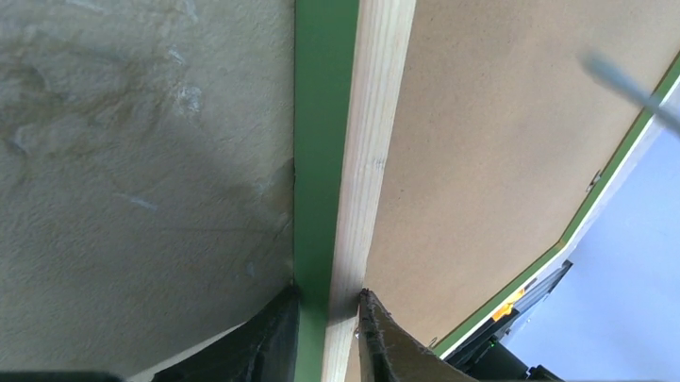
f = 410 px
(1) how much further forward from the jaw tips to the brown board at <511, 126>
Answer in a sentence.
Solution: The axial distance from the jaws to the brown board at <511, 126> is 2.8 inches.
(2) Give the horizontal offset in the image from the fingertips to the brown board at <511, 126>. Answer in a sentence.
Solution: In the left-right direction, the brown board at <511, 126> is displaced from the claw by 3.1 inches right.
